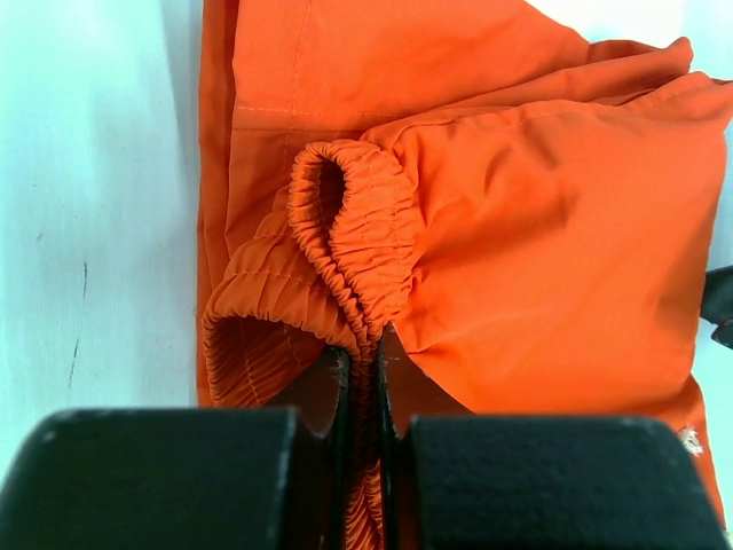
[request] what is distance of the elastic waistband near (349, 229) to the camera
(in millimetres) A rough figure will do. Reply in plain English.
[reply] 125 mm.
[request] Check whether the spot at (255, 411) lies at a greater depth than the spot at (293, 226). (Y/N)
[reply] N
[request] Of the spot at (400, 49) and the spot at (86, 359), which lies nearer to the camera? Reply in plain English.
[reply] The spot at (86, 359) is nearer.
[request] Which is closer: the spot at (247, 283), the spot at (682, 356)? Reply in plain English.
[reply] I'd say the spot at (247, 283).
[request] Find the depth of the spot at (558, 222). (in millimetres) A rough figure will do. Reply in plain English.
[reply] Roughly 189 mm.
